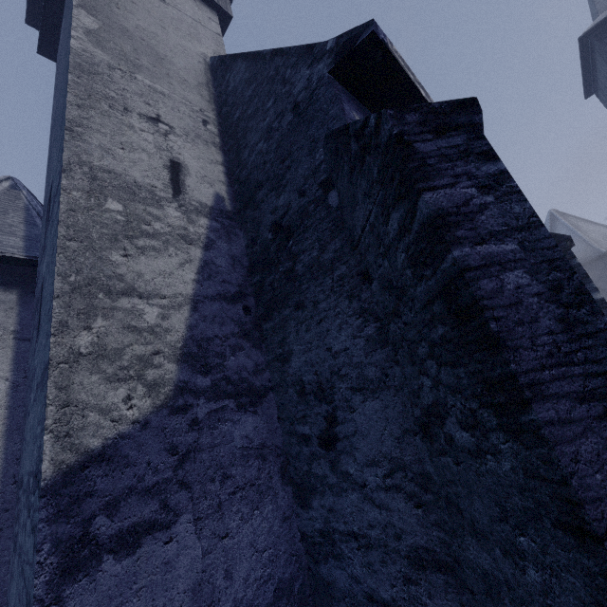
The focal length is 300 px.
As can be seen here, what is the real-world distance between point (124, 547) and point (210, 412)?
52.1 inches

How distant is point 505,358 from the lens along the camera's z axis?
151 centimetres

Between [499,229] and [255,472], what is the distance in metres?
3.48

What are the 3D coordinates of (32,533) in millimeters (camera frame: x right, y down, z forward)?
(-2246, 1908, 2518)

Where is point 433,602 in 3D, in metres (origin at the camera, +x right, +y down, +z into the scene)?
(1.07, 2.46, 2.49)

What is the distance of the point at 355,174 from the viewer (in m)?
2.88

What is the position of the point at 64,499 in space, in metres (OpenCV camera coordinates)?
(-1.93, 1.58, 2.45)

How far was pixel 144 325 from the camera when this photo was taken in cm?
345

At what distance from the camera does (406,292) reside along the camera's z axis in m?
2.41

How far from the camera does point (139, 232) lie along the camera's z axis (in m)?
3.91

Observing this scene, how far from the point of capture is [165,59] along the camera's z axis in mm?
5855

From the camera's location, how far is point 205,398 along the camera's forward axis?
3559 millimetres

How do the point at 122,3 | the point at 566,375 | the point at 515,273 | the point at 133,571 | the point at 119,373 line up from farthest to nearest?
1. the point at 122,3
2. the point at 119,373
3. the point at 133,571
4. the point at 515,273
5. the point at 566,375

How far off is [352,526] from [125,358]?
115 inches

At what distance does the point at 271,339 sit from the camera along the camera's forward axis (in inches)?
172

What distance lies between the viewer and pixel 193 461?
319cm

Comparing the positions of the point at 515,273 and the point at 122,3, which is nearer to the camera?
the point at 515,273

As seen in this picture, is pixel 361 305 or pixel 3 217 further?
pixel 3 217

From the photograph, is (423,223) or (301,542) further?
(301,542)

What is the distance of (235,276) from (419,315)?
3115mm

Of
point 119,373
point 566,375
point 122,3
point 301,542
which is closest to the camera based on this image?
point 566,375

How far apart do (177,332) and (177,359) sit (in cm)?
34

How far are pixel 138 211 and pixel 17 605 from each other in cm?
433
